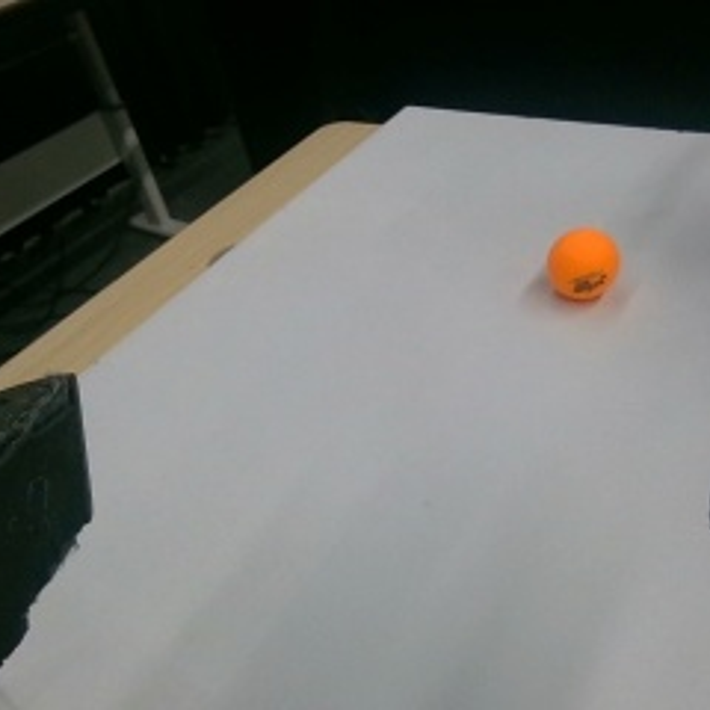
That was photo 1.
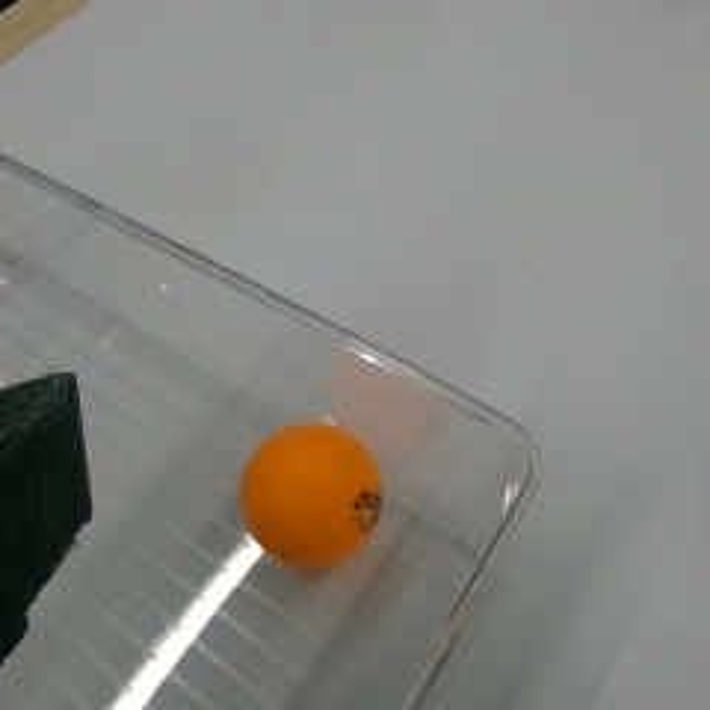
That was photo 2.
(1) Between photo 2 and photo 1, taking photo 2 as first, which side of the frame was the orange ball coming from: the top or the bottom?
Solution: the bottom
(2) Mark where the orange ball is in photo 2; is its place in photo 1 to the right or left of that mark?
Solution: right
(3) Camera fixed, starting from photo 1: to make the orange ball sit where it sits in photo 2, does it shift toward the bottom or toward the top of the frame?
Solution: toward the bottom
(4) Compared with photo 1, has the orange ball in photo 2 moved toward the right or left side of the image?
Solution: left
